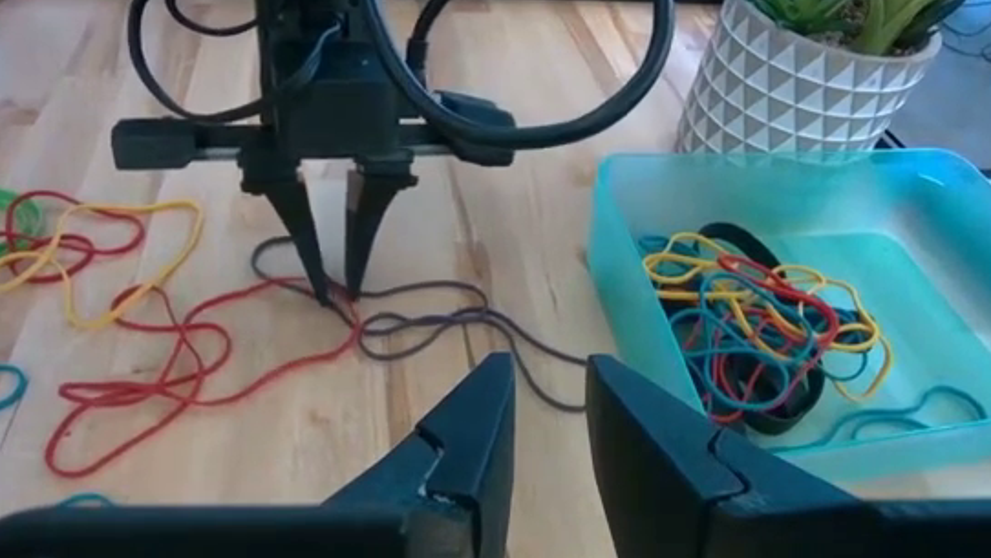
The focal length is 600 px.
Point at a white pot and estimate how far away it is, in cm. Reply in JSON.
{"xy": [788, 94], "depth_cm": 35.4}
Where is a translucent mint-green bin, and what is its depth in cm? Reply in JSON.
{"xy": [889, 216], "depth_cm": 41.9}
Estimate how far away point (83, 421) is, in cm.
26.9
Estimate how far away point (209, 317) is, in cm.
31.4
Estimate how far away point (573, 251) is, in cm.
37.8
